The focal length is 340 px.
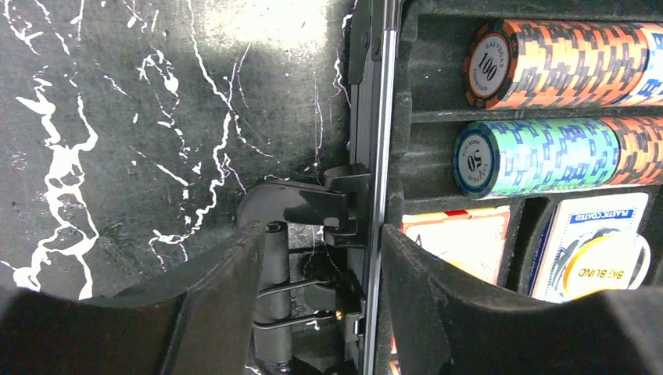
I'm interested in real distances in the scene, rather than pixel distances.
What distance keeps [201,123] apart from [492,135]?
13.8 cm

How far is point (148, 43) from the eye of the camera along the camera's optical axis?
14.8 cm

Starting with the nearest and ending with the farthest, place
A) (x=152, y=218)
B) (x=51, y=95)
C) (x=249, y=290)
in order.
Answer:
(x=249, y=290)
(x=51, y=95)
(x=152, y=218)

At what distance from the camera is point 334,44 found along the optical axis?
0.539 ft

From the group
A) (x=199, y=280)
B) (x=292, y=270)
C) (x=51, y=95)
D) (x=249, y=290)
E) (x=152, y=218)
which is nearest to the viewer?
(x=199, y=280)

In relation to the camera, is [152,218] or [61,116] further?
[152,218]

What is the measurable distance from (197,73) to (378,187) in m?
0.10

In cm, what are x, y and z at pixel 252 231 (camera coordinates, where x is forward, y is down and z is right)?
(13.3, 1.6, -2.9)

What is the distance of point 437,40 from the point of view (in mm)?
164

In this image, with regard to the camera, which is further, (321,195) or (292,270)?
(292,270)

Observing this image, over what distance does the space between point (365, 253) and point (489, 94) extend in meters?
0.09

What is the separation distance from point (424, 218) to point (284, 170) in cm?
7.8

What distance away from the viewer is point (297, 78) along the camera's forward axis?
0.17 metres

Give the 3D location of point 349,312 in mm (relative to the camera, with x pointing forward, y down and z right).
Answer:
(165, 59, 12)

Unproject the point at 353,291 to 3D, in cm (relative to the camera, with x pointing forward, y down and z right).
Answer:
(17.3, 5.2, 1.5)

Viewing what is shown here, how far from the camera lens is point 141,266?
7.24 inches

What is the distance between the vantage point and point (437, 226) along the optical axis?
0.589 feet

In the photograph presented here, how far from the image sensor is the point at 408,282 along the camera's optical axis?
100 mm

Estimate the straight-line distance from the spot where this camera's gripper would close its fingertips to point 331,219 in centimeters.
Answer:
0.7

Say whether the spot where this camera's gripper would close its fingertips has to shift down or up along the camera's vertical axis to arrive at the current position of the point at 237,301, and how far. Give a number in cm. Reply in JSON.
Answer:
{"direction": "down", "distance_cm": 1.8}

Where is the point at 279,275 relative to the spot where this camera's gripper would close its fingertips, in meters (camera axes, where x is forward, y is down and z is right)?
(0.029, 0.027, -0.022)

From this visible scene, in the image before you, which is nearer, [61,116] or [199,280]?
[199,280]

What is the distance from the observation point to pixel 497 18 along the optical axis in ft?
0.47

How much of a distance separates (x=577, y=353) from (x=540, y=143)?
14.4 centimetres

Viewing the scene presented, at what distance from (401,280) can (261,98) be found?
0.358 feet

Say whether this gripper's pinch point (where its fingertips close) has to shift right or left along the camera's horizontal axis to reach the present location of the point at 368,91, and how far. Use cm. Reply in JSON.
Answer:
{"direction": "right", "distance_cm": 2.0}

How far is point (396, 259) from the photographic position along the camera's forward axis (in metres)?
0.12
